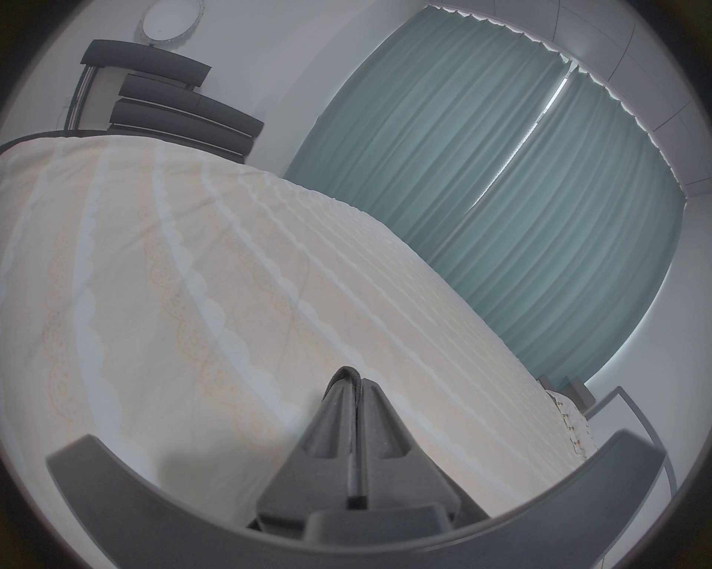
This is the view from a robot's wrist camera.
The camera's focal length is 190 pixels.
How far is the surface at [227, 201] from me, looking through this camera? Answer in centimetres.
21.7
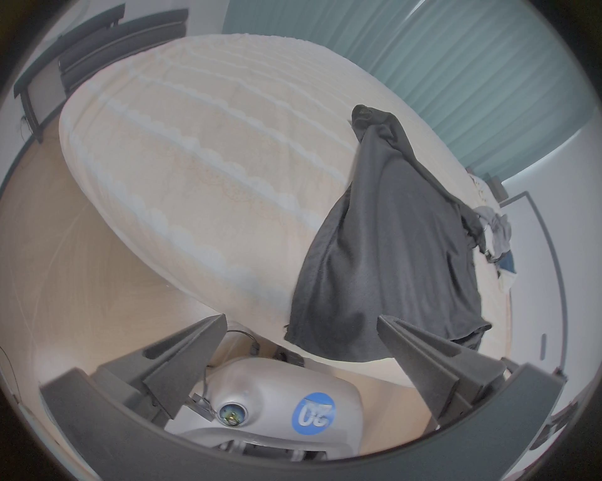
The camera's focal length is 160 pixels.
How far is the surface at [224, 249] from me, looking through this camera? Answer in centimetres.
11.3
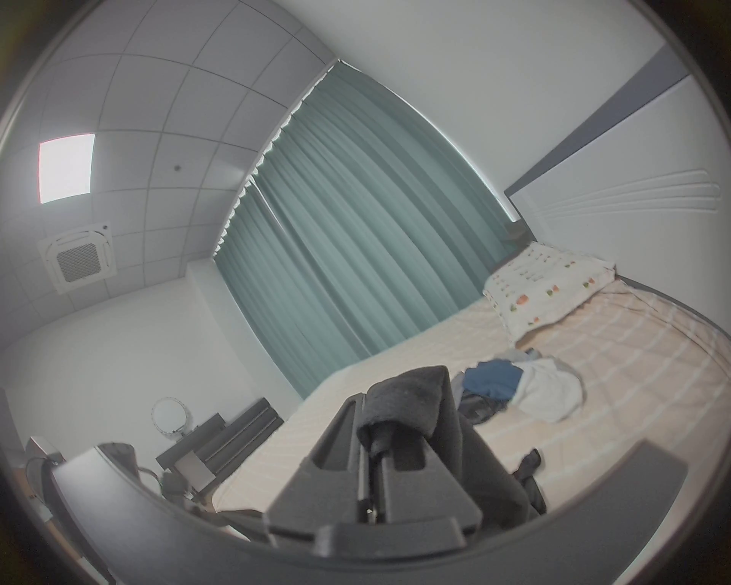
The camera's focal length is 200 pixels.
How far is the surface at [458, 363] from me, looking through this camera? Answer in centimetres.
71.8
